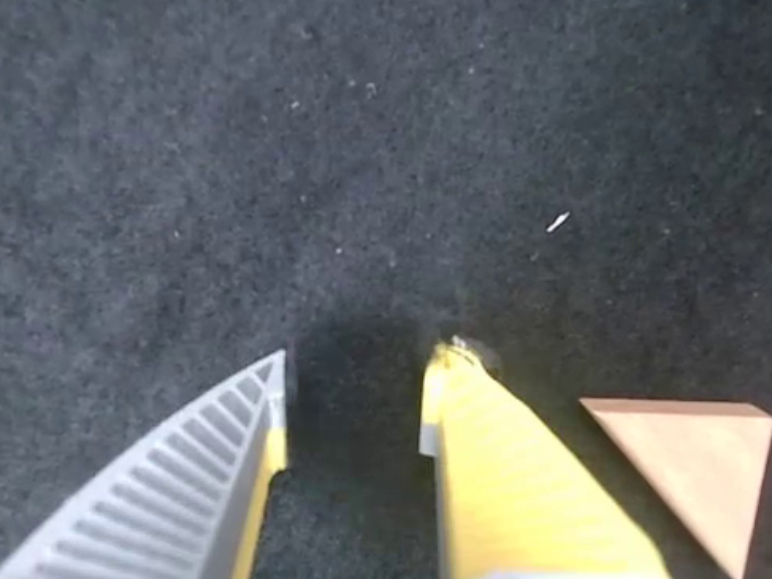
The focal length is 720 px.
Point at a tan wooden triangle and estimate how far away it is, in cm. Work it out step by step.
Position in the image: (698, 465)
Edges: (658, 493), (759, 408)
Apparent size = √((759 - 658)² + (493 - 408)²) = 132 px
Actual size ≈ 2.4 cm
Distance from the camera = focal length · actual size / apparent size = 720 · 2.4 / 132 = 13.1 cm
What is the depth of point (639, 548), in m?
0.079
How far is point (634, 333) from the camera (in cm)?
13.1
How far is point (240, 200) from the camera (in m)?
0.123
